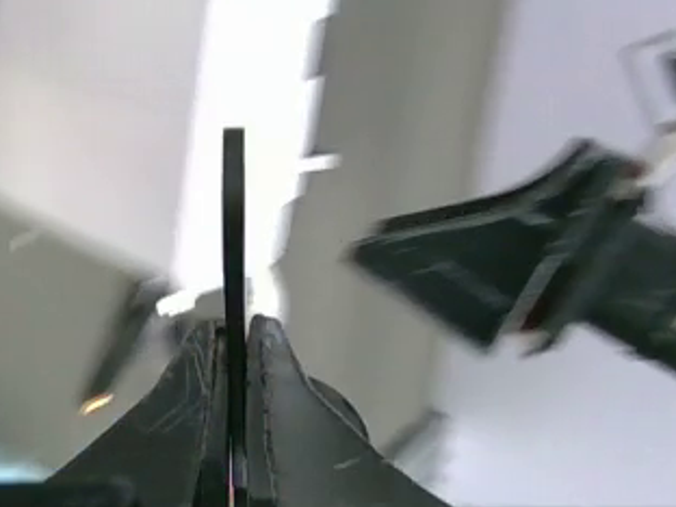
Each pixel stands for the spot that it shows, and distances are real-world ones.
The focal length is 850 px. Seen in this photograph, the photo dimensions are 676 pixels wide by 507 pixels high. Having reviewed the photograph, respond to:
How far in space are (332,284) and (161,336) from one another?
0.19 metres

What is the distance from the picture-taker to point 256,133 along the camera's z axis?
0.27 meters

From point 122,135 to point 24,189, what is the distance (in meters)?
0.05

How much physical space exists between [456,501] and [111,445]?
0.200ft

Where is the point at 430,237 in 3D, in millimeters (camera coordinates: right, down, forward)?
(40, -8, 387)

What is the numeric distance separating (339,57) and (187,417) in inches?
16.83

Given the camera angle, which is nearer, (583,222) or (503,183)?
(583,222)

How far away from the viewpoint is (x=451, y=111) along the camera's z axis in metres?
0.68

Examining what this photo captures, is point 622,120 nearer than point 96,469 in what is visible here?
No

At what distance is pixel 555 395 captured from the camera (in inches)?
34.14

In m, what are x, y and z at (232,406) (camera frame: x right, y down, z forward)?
(-0.013, 0.019, 0.103)

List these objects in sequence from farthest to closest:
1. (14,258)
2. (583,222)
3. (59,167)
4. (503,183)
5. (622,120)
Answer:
1. (503,183)
2. (622,120)
3. (583,222)
4. (14,258)
5. (59,167)

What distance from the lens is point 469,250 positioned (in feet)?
1.25

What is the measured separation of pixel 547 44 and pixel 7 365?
0.59 meters

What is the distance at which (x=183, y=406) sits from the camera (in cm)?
9.9

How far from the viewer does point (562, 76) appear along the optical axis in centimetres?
77.4

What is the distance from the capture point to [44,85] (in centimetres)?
26.5

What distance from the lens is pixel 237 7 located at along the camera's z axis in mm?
239

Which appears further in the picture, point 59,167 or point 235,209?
point 59,167

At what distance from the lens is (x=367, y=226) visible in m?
0.61

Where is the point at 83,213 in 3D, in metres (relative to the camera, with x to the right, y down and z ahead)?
(-0.081, -0.013, 0.263)

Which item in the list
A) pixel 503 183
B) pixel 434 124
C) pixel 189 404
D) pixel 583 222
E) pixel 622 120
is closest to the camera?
pixel 189 404

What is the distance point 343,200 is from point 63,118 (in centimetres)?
31.1
